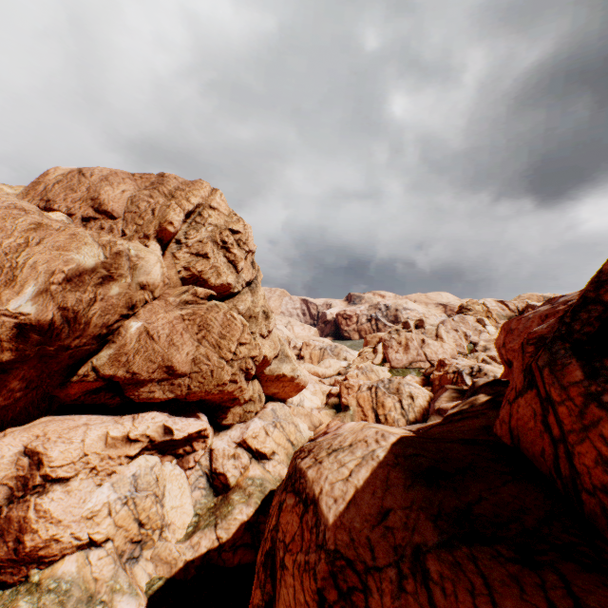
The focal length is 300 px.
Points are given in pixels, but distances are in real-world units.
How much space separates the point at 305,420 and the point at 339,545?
30.1m

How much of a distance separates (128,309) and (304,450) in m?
17.8

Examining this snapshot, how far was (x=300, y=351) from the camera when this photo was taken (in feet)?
259

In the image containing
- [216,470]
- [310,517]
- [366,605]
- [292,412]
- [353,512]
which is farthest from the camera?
[292,412]

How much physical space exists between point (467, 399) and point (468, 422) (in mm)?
3541

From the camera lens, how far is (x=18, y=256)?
53.0 feet

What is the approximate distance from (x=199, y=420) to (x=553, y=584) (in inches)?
1046

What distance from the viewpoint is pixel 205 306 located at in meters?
28.8

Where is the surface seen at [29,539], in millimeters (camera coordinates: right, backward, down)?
(-15425, -17109, 13233)

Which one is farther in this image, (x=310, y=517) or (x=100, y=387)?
(x=100, y=387)

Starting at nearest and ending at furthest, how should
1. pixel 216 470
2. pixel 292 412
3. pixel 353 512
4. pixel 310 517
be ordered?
1. pixel 353 512
2. pixel 310 517
3. pixel 216 470
4. pixel 292 412

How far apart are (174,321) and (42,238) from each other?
10324mm

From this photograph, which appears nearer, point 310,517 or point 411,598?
point 411,598

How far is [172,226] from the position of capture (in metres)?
27.7

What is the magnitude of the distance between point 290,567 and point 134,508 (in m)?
16.9

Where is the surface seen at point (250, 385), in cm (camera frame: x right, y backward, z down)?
(-593, -3359, 898)

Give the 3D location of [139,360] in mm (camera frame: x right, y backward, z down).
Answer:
(-12564, -23172, 4309)

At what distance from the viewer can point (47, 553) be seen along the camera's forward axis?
58.0 ft

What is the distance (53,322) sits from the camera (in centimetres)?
1730

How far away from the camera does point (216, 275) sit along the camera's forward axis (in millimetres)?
30828

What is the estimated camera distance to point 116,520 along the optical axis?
20.5 m

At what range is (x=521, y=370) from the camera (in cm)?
1314

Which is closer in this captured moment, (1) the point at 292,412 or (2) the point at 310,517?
(2) the point at 310,517
